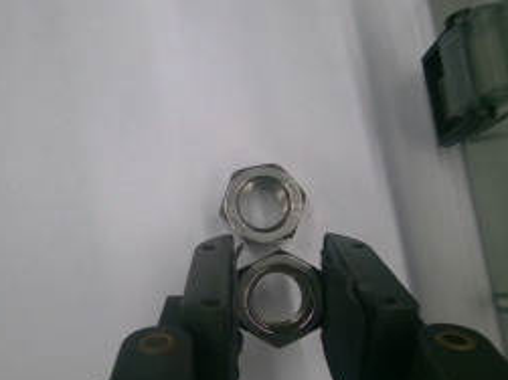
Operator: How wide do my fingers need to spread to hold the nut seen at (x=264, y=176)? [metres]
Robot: Approx. 0.018 m.
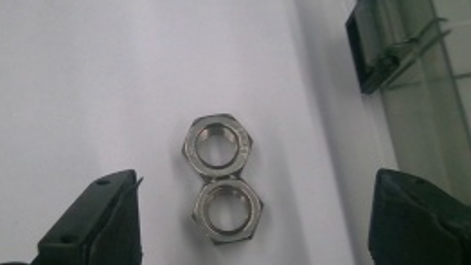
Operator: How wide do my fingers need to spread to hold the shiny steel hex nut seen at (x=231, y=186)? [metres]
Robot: Approx. 0.022 m.
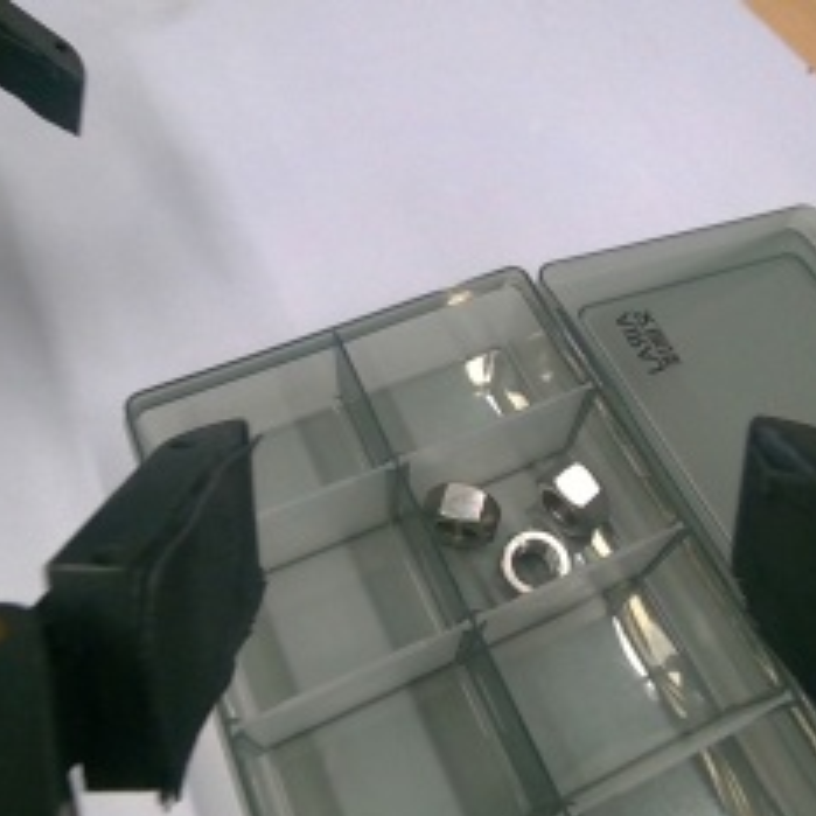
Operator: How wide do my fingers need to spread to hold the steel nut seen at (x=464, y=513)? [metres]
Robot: Approx. 0.022 m.
